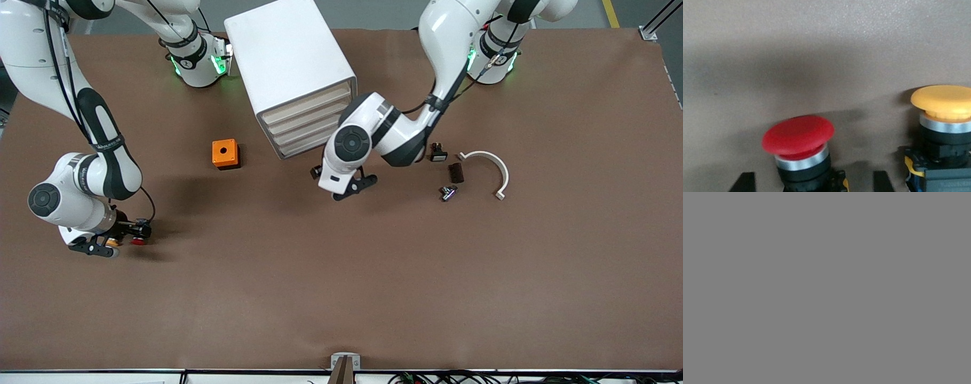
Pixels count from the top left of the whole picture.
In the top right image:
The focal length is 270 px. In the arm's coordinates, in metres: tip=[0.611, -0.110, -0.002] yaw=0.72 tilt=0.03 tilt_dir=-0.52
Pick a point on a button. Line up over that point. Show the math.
Button: at (806, 173)
Spot straight below the gripper: (813, 181)
Offset right in the image ≈ -0.002 m
Offset up in the image ≈ 0.015 m
Image right, in the arm's axes = (cos(yaw), sin(yaw)) = (cos(0.72), sin(0.72)) = (0.752, 0.659)
Image up, in the arm's axes = (-sin(yaw), cos(yaw)) = (-0.659, 0.752)
Move = offset right · image right + offset up · image up = -0.002 · (0.752, 0.659) + 0.015 · (-0.659, 0.752) = (-0.011, 0.010) m
Goal = tip + move = (0.611, -0.110) + (-0.011, 0.010) = (0.600, -0.100) m
Distance to move = √((-0.011)² + 0.010²) = 0.015 m
Lined up already (within 0.02 m)? 0.015 < 0.02, so yes
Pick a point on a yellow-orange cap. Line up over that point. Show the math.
Yellow-orange cap: at (950, 100)
Spot straight below the gripper: (813, 181)
Offset right in the image ≈ 0.072 m
Offset up in the image ≈ 0.053 m
Image right, in the arm's axes = (cos(yaw), sin(yaw)) = (cos(0.72), sin(0.72)) = (0.752, 0.659)
Image up, in the arm's axes = (-sin(yaw), cos(yaw)) = (-0.659, 0.752)
Move = offset right · image right + offset up · image up = 0.072 · (0.752, 0.659) + 0.053 · (-0.659, 0.752) = (0.019, 0.087) m
Goal = tip + move = (0.611, -0.110) + (0.019, 0.087) = (0.630, -0.023) m
Distance to move = √(0.019² + 0.087²) = 0.089 m
Lined up already (within 0.02 m)? 0.089 ≥ 0.02, so no
